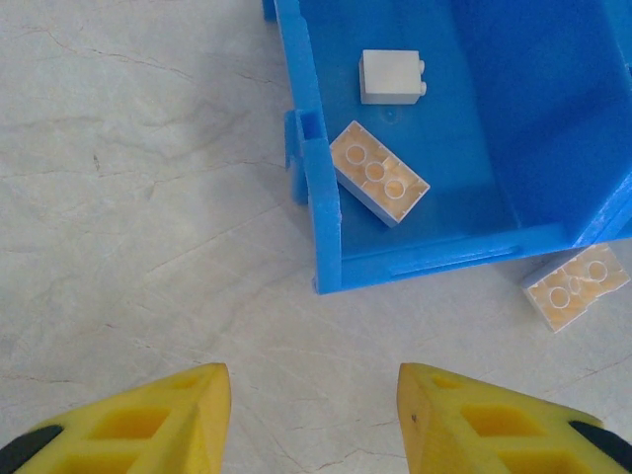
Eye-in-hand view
Would a ruler show the beige lego at pixel (371, 173) as wider than 2 inches? Nope.
Longest visible extent of the beige lego at pixel (371, 173)? That's around 2.5 inches.
Could you tell me how far apart the blue bin at pixel (516, 135) and the beige lego at pixel (371, 173) really are? ~3.7 inches
